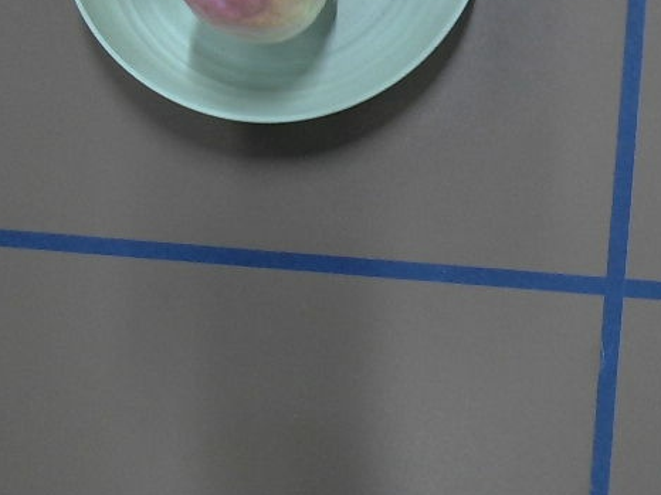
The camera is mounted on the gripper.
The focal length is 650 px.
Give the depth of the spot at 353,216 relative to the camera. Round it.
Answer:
0.37 m.
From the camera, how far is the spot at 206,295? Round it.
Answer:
0.37 m.
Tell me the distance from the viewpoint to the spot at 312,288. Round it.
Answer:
0.37 m.
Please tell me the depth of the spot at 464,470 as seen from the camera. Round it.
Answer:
0.36 m.
